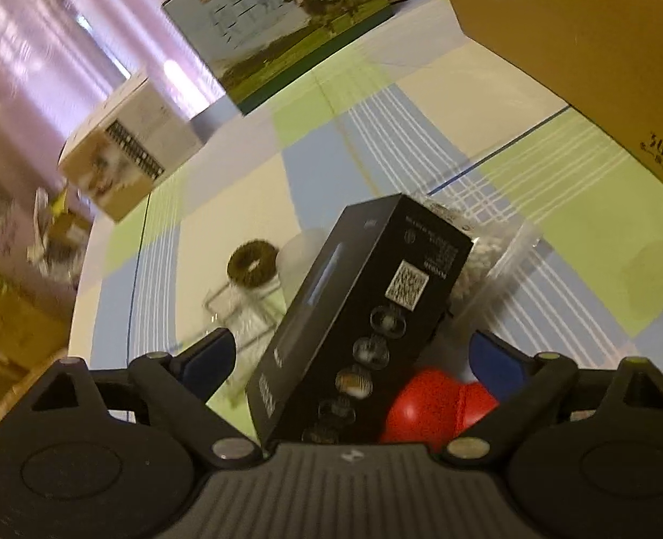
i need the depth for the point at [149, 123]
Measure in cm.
47.7 centimetres.
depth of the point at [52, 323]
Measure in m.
0.940 metres.
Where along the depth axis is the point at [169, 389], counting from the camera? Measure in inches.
3.2 inches.
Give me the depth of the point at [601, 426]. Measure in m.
0.058 metres.
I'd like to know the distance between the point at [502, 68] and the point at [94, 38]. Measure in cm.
137.8 centimetres.
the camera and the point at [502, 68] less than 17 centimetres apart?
Nope.
